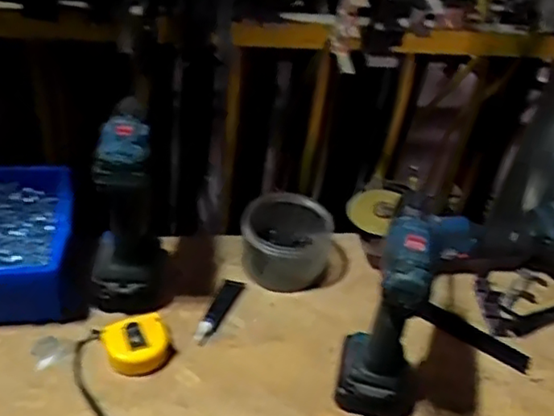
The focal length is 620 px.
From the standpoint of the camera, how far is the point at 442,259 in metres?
0.839

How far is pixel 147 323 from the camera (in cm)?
69.2

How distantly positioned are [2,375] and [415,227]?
457mm

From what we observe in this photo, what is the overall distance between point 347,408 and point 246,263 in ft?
0.762

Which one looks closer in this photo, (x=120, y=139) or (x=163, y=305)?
(x=120, y=139)

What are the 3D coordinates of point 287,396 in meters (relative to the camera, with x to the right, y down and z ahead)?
(0.011, 0.204, 0.673)

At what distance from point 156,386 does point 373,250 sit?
0.323 m

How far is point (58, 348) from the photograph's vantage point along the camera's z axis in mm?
681

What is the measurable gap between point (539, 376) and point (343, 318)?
0.241 m

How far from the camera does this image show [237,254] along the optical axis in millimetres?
847

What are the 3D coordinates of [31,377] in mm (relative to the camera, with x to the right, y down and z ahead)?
(-259, 178, 655)

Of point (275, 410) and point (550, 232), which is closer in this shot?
point (275, 410)

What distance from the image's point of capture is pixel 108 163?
61.8 cm

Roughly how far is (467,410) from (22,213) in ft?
1.922

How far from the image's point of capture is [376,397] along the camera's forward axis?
640 millimetres

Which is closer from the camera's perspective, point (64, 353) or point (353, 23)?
point (64, 353)

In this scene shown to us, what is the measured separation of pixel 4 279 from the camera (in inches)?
26.10

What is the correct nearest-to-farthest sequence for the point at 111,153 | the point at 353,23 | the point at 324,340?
the point at 111,153 → the point at 324,340 → the point at 353,23

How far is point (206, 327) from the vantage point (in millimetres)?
720

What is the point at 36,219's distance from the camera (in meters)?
0.777

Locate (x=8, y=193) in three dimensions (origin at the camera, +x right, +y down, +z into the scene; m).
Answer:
(-0.348, -0.019, 0.808)

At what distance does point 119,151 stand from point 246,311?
0.859 ft

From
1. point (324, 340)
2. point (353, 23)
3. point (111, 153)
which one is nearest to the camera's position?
point (111, 153)
